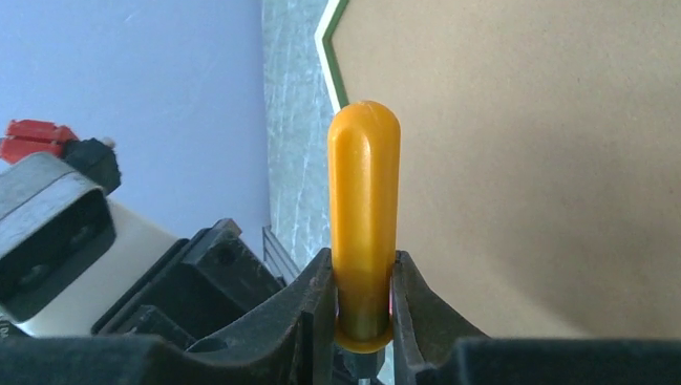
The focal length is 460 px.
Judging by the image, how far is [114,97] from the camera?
2.187ft

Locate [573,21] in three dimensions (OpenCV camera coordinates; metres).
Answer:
(0.103, -0.076, 0.192)

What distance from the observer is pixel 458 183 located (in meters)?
0.278

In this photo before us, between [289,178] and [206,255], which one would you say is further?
[289,178]

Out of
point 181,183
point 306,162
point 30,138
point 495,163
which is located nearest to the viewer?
point 30,138

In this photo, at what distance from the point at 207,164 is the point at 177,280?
58.2 centimetres

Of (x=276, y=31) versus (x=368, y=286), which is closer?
(x=368, y=286)

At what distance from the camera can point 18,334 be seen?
211 millimetres

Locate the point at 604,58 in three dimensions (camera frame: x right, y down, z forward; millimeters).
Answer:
(110, -56, 179)

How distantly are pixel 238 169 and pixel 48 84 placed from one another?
273mm

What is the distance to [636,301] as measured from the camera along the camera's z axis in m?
0.179

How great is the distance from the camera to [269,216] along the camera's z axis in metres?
0.811

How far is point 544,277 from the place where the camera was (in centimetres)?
22.3

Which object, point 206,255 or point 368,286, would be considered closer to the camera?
point 368,286

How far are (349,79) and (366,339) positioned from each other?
0.348 metres

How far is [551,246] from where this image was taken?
216 mm

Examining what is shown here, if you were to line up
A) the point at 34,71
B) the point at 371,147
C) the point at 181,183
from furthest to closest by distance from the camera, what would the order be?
the point at 181,183, the point at 34,71, the point at 371,147

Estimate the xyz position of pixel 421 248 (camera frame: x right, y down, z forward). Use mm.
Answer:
(60, 41, 329)

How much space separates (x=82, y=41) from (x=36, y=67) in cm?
6.5

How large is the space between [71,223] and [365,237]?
0.109 m

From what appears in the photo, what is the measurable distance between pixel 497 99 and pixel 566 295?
0.351ft

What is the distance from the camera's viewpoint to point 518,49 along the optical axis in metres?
0.221

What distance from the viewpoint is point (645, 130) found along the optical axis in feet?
0.543
